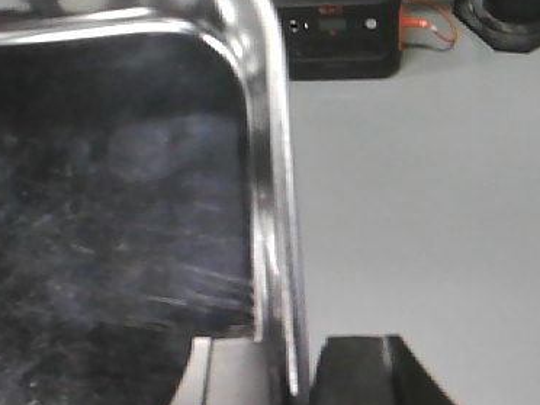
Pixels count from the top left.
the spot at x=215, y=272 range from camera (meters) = 0.21
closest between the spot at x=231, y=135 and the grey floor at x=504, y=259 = spot at x=231, y=135
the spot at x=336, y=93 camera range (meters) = 1.76
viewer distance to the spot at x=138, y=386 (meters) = 0.22
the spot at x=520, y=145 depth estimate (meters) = 1.58
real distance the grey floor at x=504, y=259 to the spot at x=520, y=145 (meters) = 0.30
